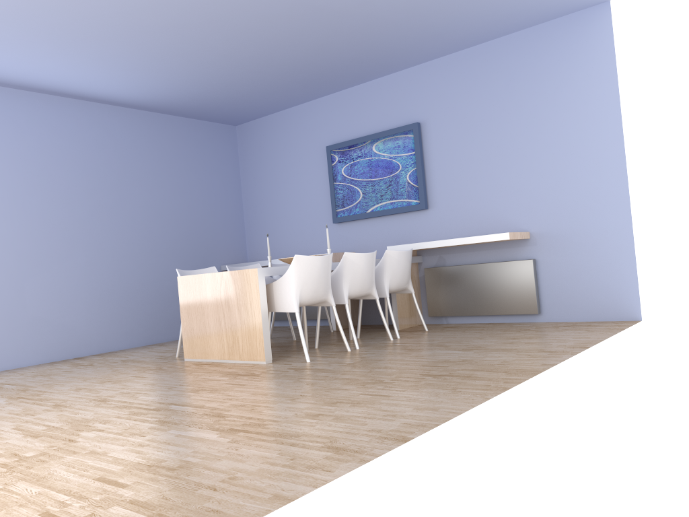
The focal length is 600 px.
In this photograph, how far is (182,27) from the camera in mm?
4777

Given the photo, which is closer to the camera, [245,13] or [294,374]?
[294,374]

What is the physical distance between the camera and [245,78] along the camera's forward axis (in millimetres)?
6134

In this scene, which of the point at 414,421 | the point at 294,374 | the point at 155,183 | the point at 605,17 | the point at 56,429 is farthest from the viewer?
the point at 155,183

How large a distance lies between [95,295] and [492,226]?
4154 millimetres

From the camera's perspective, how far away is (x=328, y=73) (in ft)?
20.3

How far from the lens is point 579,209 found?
5.24 metres

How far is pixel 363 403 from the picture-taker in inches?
113

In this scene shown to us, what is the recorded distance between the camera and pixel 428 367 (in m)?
3.67

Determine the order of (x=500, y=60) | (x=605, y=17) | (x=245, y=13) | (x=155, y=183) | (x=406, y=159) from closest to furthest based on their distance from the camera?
(x=245, y=13) → (x=605, y=17) → (x=500, y=60) → (x=406, y=159) → (x=155, y=183)

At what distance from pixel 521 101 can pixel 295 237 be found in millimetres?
3162

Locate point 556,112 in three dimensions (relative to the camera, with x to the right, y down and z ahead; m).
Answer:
(1.90, -1.31, 5.33)

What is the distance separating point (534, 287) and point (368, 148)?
2.36 meters

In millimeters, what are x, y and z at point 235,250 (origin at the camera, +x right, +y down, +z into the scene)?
(-1426, -102, 7832)

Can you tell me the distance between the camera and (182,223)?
7210 millimetres

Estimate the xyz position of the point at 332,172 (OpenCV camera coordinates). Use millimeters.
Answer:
(-136, -992, 6901)

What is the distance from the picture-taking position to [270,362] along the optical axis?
14.7ft

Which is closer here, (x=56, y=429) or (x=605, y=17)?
(x=56, y=429)

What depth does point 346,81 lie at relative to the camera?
6543 millimetres

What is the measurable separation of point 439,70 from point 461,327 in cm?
259

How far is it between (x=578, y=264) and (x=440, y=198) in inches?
60.3

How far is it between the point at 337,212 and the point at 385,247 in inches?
29.1
